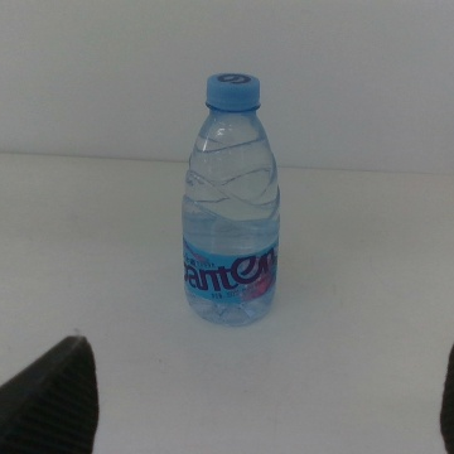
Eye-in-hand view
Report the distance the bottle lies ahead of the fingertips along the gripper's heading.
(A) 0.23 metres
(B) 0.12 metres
A
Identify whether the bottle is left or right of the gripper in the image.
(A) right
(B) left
B
